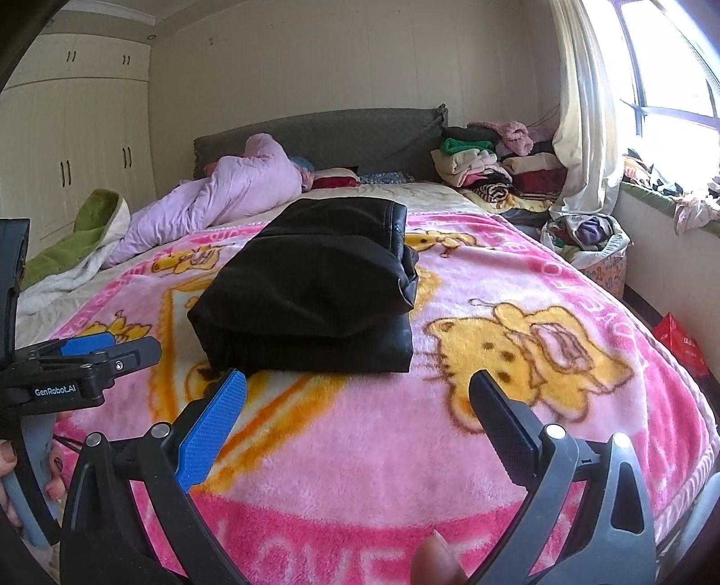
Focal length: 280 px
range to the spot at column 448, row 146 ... 60 inches
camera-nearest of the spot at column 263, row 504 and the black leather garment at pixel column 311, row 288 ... The spot at column 263, row 504
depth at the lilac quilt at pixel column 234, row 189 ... 39 inches
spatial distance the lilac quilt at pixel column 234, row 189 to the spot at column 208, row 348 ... 37 inches
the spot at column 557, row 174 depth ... 52 inches
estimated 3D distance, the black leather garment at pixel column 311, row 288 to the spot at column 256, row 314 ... 2 inches
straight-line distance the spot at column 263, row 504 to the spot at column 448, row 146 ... 74 inches
